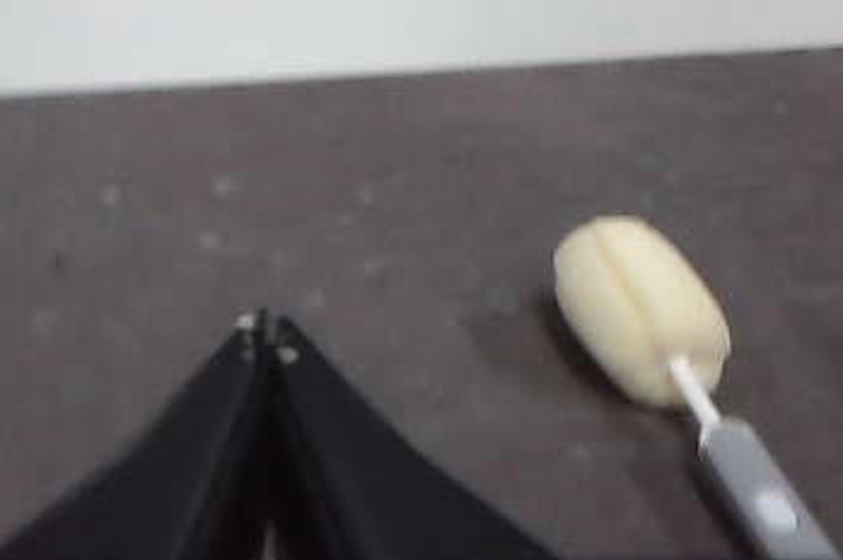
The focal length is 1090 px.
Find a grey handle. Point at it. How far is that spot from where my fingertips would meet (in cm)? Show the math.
Where the fingertips would meet: pixel (266, 355), depth ≈ 13.3 cm
Grey handle: pixel (757, 488), depth ≈ 34.8 cm
Forward = object depth − fingertip depth = 34.8 − 13.3 = 21.5 cm
Right of the fingertips ≈ 15.5 cm
Down from the fingertips ≈ 8.5 cm
Distance = √(forward² + right² + down²) = √(21.5² + 15.5² + 8.5²) = 27.8 cm
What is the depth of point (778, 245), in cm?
55.4
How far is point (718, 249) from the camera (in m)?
0.55
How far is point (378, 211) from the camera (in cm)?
59.0
